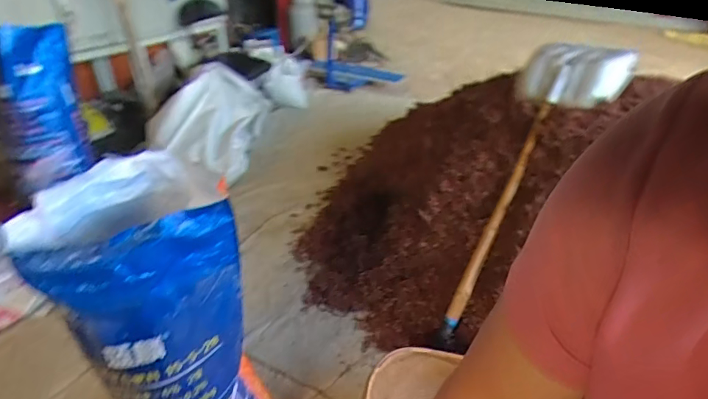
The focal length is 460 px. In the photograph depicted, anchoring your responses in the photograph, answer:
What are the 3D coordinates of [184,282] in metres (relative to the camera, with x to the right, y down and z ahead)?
(-0.302, 0.147, 0.825)

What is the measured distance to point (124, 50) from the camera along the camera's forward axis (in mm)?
2145

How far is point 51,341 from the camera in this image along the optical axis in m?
1.395

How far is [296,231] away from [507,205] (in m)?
0.944

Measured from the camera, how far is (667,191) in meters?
0.189

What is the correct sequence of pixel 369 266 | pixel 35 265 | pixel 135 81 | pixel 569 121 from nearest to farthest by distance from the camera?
pixel 35 265
pixel 569 121
pixel 369 266
pixel 135 81

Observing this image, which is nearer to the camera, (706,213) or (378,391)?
(706,213)

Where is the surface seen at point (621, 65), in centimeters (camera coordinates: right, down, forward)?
(87.1, -43.5, 150.8)

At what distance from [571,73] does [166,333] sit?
1.454m

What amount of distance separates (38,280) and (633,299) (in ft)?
2.725

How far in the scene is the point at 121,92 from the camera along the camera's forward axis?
95.65 inches

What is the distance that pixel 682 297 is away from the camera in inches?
7.56

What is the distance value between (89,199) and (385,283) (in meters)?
1.027

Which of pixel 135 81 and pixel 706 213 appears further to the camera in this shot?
pixel 135 81

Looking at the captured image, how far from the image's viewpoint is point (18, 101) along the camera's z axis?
170.8 centimetres

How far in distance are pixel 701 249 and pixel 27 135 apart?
2.107 metres

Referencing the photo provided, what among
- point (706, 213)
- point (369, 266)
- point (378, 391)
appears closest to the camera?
point (706, 213)

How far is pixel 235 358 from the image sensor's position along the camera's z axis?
39.50 inches

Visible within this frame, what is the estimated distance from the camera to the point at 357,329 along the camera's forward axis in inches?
63.56

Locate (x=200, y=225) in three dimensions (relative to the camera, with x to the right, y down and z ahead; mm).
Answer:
(-273, 46, 823)

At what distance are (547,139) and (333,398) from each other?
1.042m

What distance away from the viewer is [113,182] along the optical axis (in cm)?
93.3

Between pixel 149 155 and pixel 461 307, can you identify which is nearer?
pixel 149 155
